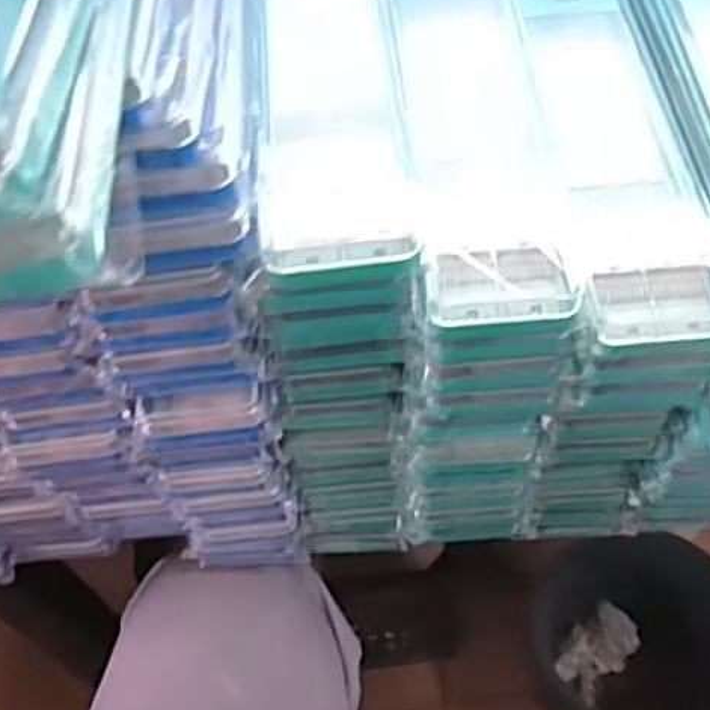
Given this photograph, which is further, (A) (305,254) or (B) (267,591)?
(B) (267,591)

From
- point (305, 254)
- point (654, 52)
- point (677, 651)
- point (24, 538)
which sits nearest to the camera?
point (305, 254)

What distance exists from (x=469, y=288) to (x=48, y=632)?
79.2cm

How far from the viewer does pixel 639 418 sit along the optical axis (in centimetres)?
39.7

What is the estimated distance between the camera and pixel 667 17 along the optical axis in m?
0.386

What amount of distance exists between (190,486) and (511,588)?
2.539 ft

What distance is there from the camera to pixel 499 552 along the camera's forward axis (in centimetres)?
111.0

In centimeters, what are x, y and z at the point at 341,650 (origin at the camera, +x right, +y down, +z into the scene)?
(-0.8, 20.7, 59.9)

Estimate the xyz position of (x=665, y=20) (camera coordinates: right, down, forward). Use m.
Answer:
(0.148, -0.159, 0.386)

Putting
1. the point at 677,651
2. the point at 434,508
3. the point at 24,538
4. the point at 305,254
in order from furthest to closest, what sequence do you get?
the point at 677,651 > the point at 24,538 > the point at 434,508 > the point at 305,254

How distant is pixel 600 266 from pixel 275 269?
13.6 cm

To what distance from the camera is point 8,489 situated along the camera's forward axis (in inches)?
19.66

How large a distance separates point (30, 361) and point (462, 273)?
174 millimetres

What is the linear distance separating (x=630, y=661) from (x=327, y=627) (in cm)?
62.7

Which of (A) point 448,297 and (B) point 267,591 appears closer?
(A) point 448,297

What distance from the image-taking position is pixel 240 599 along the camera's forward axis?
0.553m

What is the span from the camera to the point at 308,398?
15.64 inches

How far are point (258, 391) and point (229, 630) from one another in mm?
233

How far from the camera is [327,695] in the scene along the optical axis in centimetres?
57.5

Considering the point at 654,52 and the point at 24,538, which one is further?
the point at 24,538

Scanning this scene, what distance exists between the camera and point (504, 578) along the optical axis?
110.9 cm

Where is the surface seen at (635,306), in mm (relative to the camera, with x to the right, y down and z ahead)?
(111, -19, 326)

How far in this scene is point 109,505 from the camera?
1.556 ft
